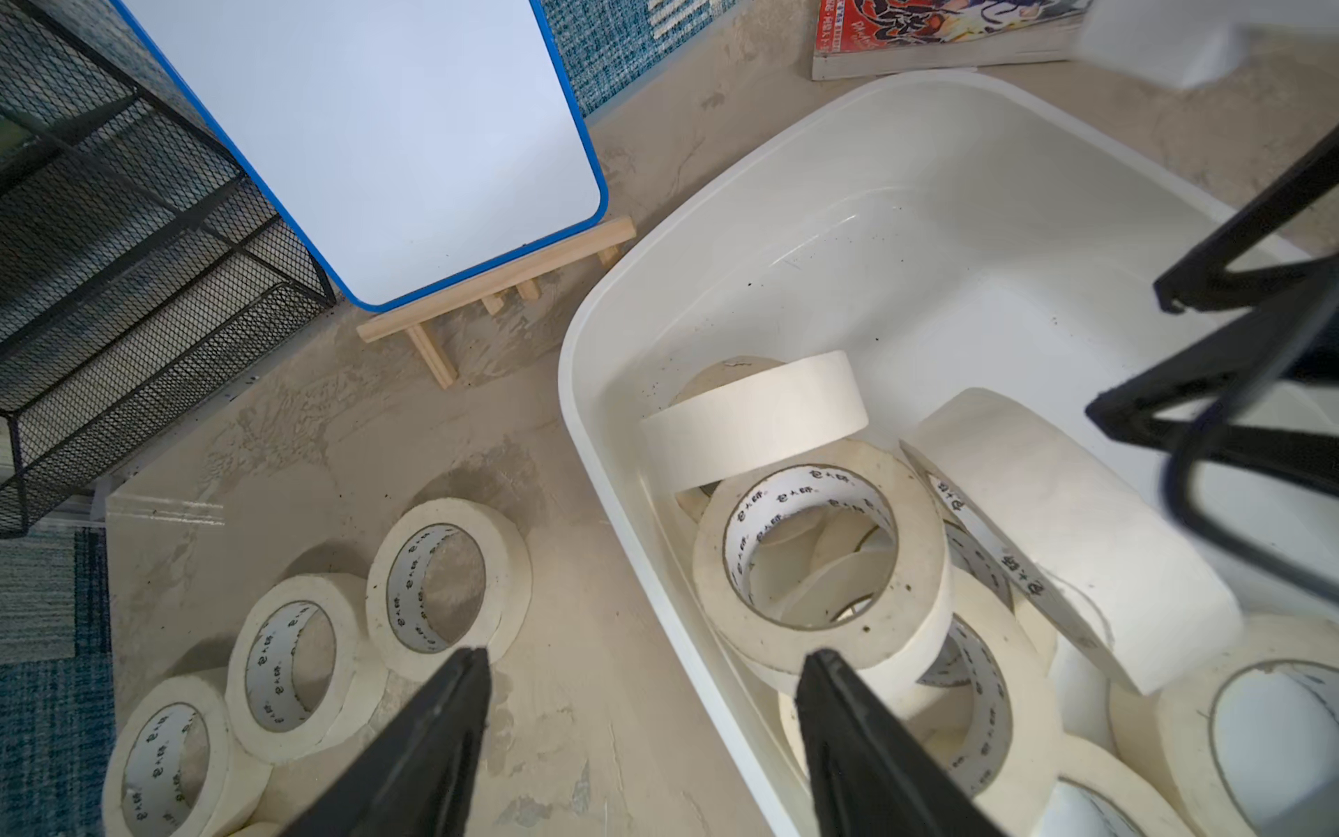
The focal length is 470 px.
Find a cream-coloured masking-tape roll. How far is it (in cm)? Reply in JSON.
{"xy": [286, 730], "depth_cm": 33.0}
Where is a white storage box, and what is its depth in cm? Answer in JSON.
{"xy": [941, 234], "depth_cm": 34.0}
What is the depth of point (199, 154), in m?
0.357
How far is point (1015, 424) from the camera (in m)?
0.170
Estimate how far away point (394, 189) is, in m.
0.302
